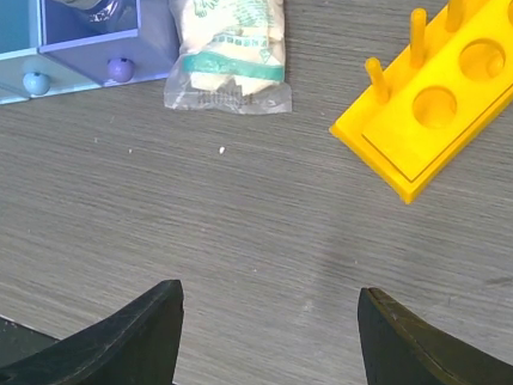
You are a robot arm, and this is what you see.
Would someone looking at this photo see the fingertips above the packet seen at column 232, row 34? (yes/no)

no

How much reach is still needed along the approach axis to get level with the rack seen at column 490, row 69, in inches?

5.4 inches

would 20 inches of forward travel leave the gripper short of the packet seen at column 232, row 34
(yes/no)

no

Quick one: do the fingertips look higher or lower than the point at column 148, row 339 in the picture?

higher

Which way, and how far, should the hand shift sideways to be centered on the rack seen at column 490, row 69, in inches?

right: 4.3 inches

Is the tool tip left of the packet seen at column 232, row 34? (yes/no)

no

